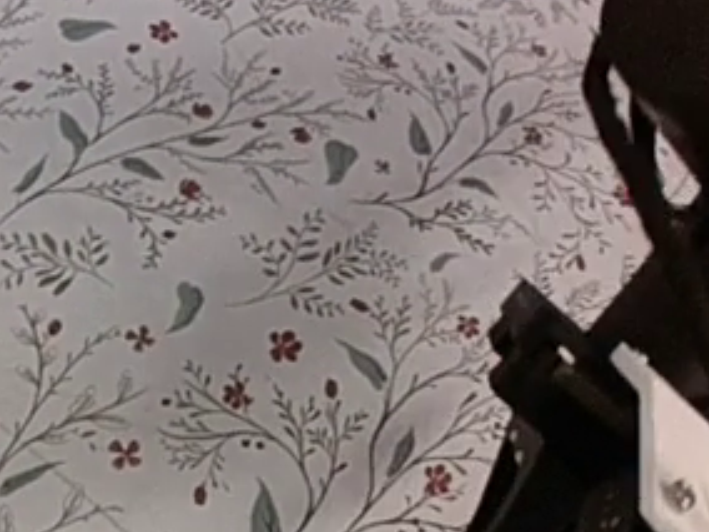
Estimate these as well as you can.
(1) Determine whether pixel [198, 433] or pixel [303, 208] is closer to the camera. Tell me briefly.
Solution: Should be pixel [198, 433].
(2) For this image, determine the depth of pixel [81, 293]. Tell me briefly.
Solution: 0.368 meters or so.
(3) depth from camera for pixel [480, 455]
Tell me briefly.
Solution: Pixel [480, 455] sits about 0.410 meters away.
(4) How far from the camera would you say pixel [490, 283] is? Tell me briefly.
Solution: Around 0.467 meters.
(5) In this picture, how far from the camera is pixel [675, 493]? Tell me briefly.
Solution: That's 0.150 meters.
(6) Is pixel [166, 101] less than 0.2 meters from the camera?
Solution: Nope
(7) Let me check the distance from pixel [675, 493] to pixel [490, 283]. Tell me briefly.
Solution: I get 0.320 meters.
